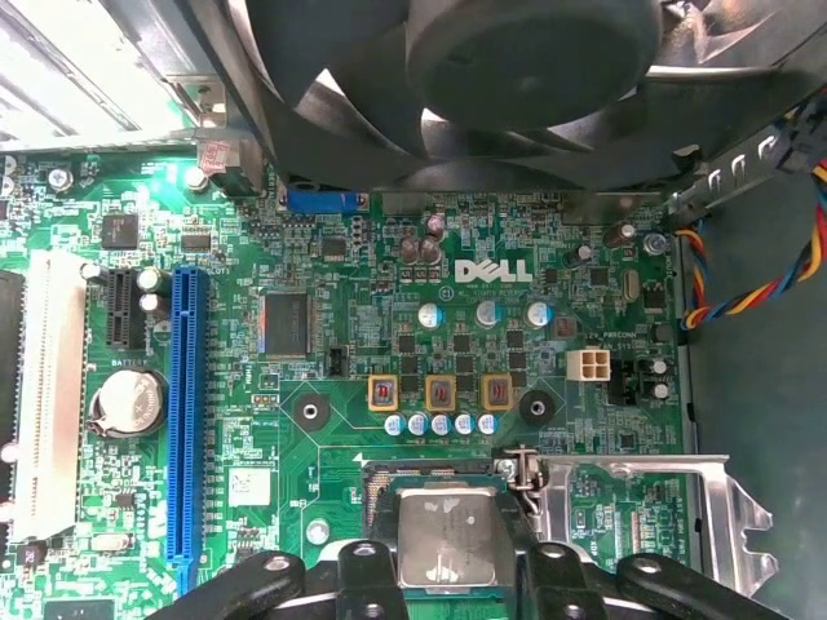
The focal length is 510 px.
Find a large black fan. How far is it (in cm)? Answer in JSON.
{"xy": [517, 79], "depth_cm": 7.7}
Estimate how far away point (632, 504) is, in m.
0.168
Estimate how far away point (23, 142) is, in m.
0.147
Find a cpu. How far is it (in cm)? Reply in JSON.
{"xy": [445, 536], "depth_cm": 13.9}
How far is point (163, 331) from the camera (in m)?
0.168
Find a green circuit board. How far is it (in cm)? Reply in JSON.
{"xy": [323, 373], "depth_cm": 16.8}
